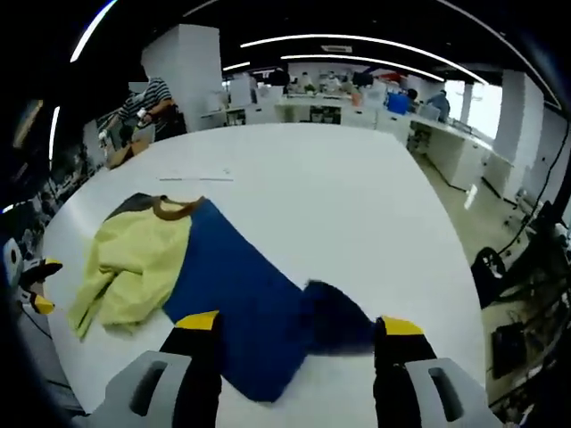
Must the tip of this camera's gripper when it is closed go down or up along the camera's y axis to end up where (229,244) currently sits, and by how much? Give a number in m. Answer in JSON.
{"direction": "up", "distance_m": 0.035}

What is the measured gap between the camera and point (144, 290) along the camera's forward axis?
163 mm

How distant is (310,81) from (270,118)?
13.661ft

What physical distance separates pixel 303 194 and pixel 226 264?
0.627 ft

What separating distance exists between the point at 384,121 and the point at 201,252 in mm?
2208

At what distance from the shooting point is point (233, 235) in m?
0.263

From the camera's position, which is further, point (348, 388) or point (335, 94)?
point (335, 94)

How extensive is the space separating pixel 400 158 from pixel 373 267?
17.70 inches

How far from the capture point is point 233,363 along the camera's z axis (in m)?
0.138

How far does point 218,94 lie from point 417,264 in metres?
2.801

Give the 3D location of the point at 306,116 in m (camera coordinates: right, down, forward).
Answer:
(0.269, -2.745, 3.979)

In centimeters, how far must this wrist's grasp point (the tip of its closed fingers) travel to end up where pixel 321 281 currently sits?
8.5

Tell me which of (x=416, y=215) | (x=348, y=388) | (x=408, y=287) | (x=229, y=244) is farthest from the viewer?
(x=416, y=215)

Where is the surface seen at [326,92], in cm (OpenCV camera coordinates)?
(94.0, -409.8, 448.9)

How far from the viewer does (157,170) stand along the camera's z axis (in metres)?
0.535

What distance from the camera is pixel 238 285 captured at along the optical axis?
0.670ft

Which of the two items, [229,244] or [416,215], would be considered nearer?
[229,244]

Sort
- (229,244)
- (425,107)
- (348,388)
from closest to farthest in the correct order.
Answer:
(348,388) < (229,244) < (425,107)

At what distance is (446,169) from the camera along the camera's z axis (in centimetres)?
196.0

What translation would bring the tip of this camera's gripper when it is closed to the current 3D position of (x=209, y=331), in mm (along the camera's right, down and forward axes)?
(-57, -2, -45)

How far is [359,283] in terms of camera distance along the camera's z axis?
205mm

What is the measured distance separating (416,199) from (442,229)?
94mm

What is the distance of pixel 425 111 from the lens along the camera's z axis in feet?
7.016

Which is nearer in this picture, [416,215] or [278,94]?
[416,215]

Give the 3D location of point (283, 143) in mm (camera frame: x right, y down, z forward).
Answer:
(-41, -293, 591)

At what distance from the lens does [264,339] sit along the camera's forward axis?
6.23 inches

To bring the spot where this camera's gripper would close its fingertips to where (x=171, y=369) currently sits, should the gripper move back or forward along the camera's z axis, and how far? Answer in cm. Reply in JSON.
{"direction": "back", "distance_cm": 8.1}
